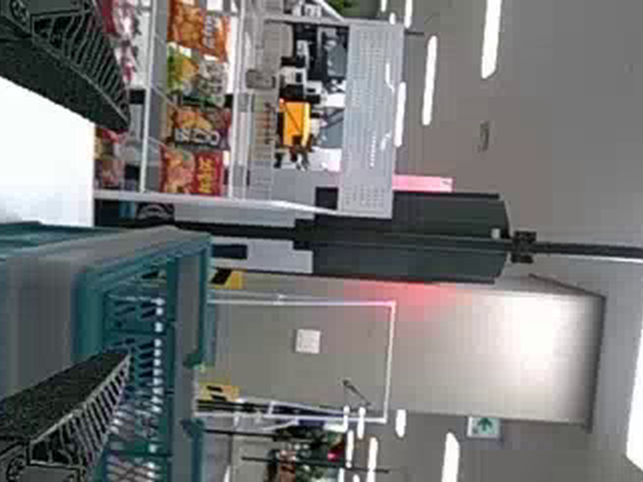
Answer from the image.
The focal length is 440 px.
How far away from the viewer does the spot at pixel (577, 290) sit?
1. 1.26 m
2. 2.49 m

2.

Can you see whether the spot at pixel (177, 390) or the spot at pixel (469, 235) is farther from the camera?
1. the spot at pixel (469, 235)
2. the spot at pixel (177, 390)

1.

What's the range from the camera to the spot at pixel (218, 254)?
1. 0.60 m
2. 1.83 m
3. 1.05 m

2.

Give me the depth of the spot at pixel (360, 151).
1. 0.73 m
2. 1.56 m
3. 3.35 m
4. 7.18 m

2.

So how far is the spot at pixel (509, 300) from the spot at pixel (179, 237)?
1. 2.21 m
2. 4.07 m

1.

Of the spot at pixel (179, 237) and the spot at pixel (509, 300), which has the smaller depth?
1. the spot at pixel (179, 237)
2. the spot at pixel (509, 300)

1.

